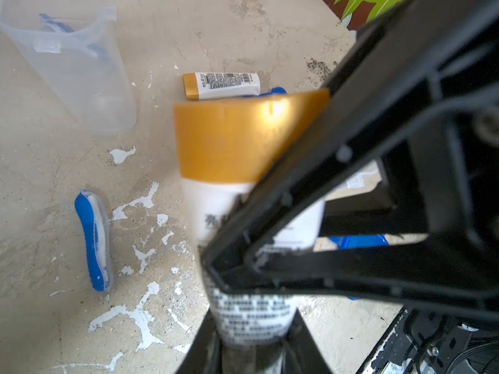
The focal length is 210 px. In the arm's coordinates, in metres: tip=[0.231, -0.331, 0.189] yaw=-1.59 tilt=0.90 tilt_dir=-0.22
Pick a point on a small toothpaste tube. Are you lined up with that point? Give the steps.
Small toothpaste tube: pixel (205, 85)
Spot straight below the gripper: (251, 305)
Gap right in the image ≈ -0.034 m
Gap up in the image ≈ 0.261 m
Image right, in the arm's axes = (cos(yaw), sin(yaw)) = (cos(-1.59), sin(-1.59)) = (-0.019, -1.000)
Image up, in the arm's axes = (-sin(yaw), cos(yaw)) = (1.000, -0.019)
Move = gap right · image right + gap up · image up = -0.034 · (-0.019, -1.000) + 0.261 · (1.000, -0.019) = (0.262, 0.029) m
Goal = tip + move = (0.231, -0.331) + (0.262, 0.029) = (0.493, -0.302) m
Distance to move = √(0.262² + 0.029²) = 0.264 m
Lined up (within 0.02 m)? 0.264 ≥ 0.02, so no
